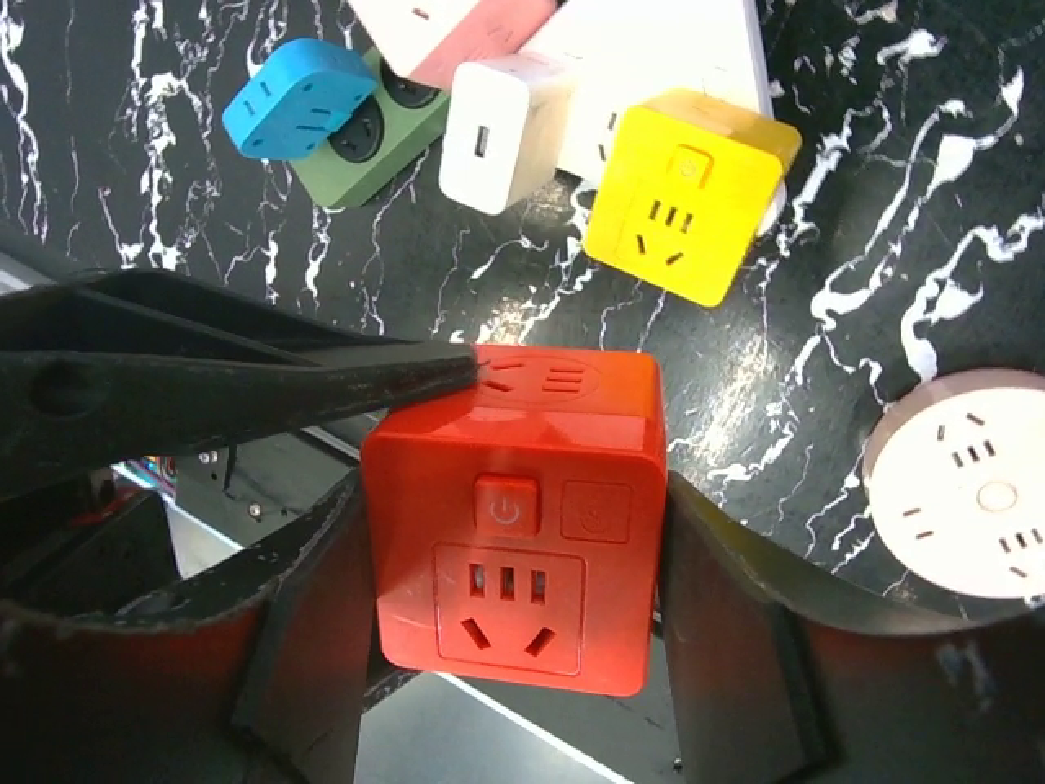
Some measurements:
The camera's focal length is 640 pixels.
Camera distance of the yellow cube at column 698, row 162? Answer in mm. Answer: 219
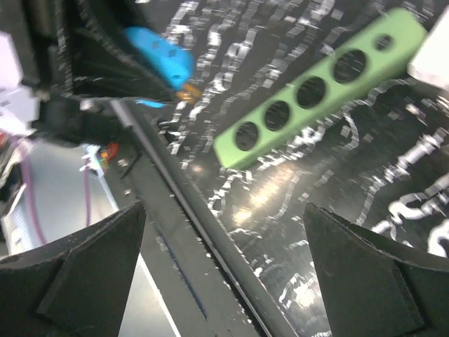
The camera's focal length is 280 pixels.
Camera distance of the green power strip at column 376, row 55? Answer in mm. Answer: 266
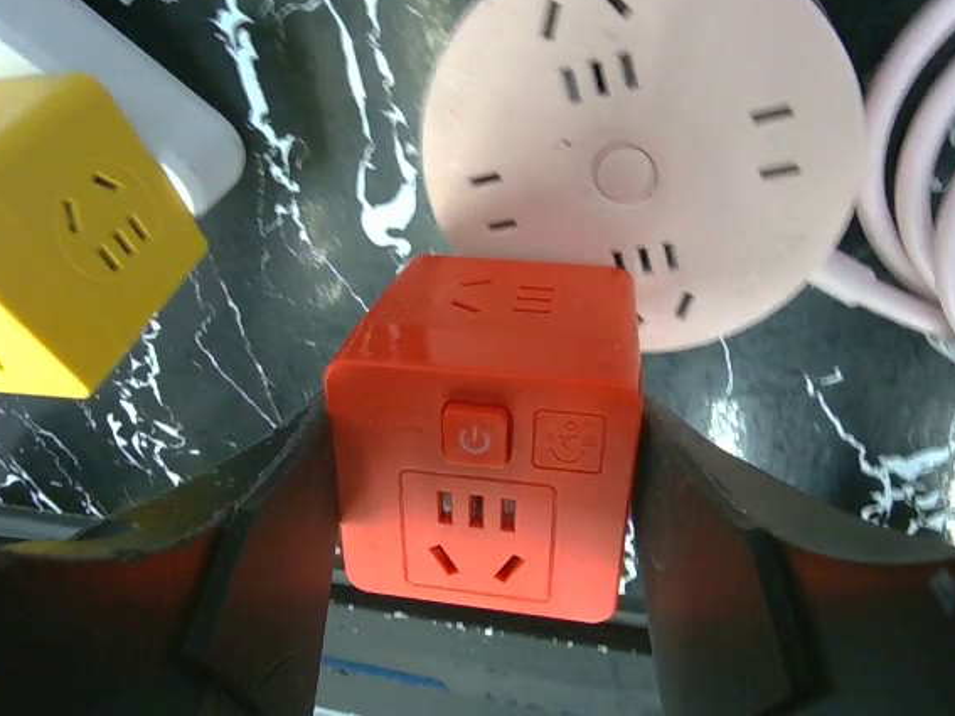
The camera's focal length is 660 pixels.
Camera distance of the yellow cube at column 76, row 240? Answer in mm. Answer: 158
